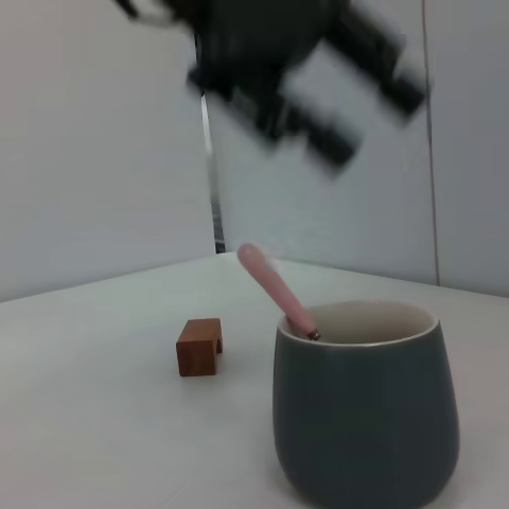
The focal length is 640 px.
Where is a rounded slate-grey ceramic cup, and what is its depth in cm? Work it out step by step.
Pixel: (365, 408)
Endpoints: (274, 405), (455, 405)
Size in pixels = 455 - 274 = 181 px
True size: about 8.7 cm
Distance = focal length * true size / size in pixels = 640 * 8.7 / 181 = 30.8 cm
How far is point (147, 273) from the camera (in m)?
0.953
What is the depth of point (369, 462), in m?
0.298
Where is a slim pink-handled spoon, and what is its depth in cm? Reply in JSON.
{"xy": [275, 287], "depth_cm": 34.6}
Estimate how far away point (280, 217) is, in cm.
91.8
